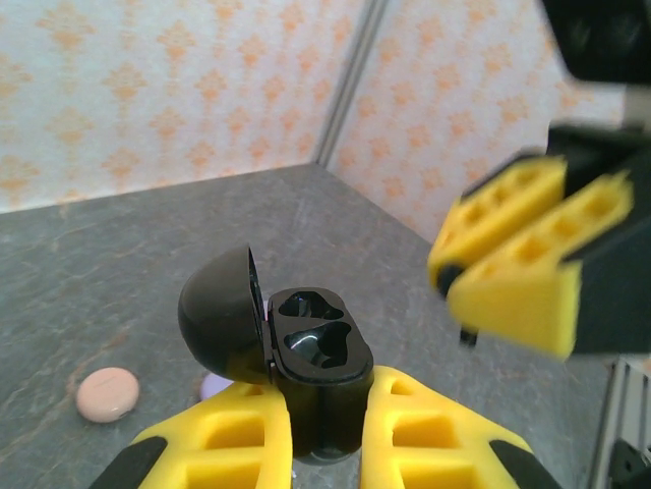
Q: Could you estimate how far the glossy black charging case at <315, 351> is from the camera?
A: about 9.2 centimeters
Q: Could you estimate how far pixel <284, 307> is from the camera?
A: about 10.5 centimeters
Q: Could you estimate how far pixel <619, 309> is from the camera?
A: about 12.1 centimeters
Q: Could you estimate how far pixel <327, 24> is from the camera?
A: about 75.6 centimeters
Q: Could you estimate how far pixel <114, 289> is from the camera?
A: about 46.4 centimeters
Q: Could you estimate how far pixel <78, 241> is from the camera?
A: about 50.5 centimeters
